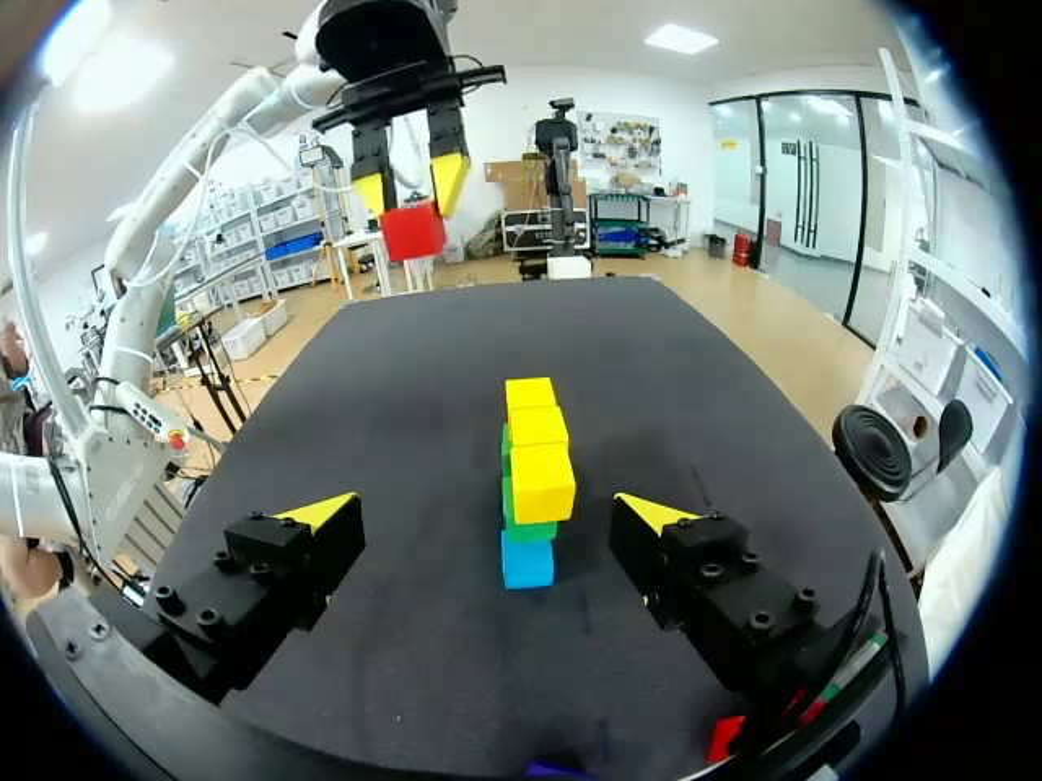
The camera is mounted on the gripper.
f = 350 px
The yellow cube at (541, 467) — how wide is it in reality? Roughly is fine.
0.03 m

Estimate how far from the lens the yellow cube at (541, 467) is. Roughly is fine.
0.17 m

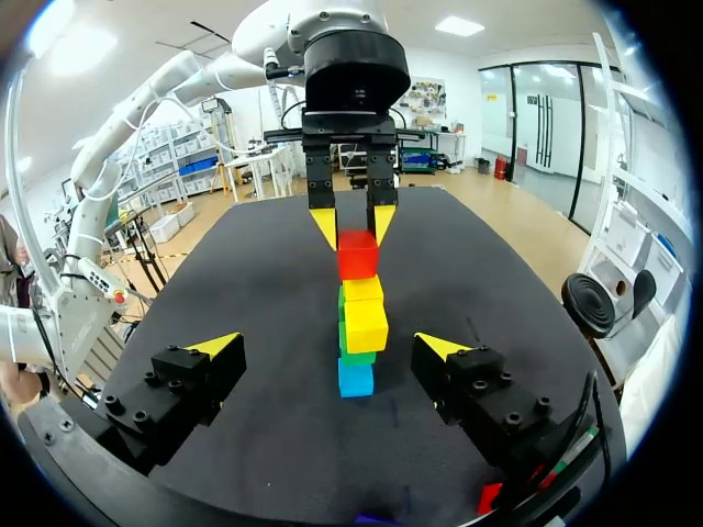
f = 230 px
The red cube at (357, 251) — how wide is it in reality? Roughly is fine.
0.03 m

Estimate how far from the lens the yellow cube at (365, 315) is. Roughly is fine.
0.17 m

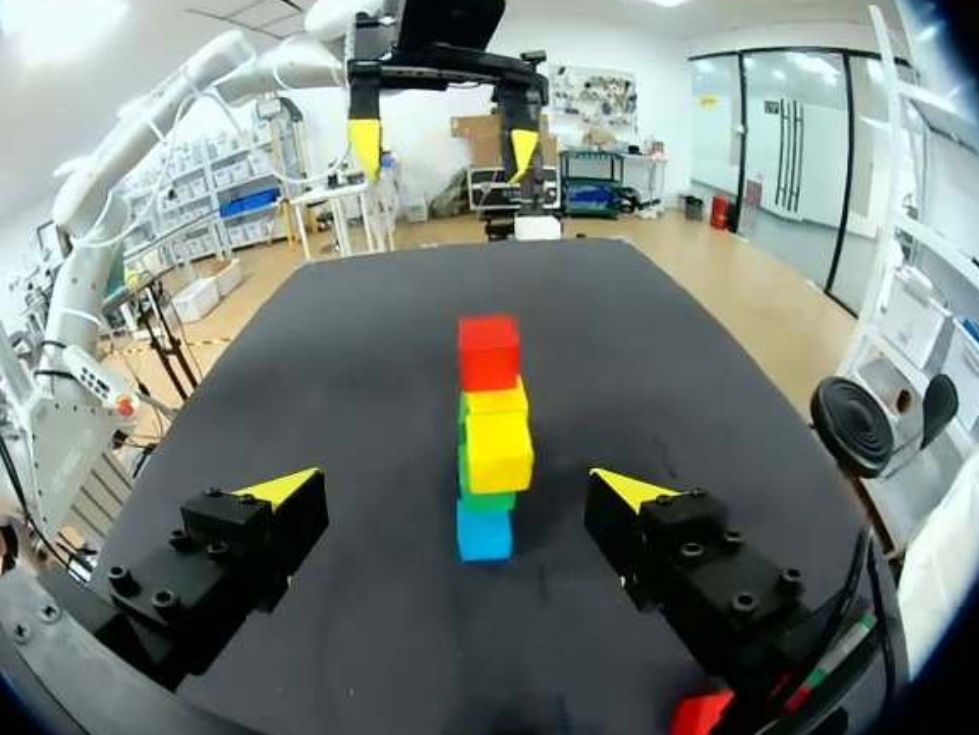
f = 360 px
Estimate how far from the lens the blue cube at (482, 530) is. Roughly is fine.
0.19 m

